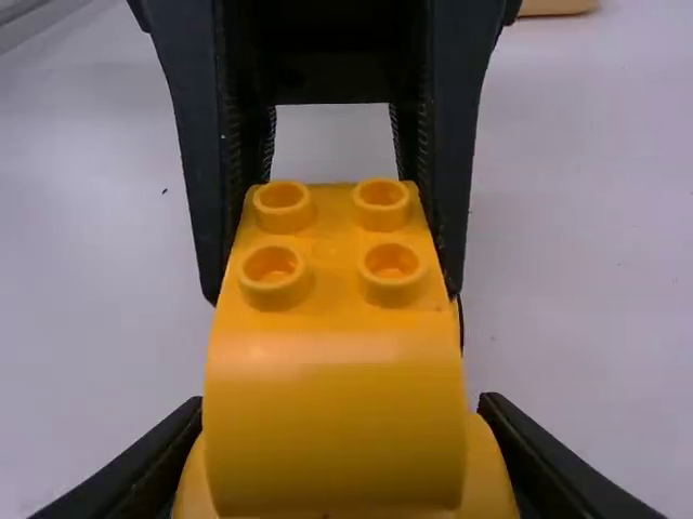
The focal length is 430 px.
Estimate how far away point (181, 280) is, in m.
0.151
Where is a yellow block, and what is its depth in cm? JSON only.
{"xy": [332, 404], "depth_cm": 5.4}
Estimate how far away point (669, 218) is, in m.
0.160
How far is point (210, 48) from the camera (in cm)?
7.1
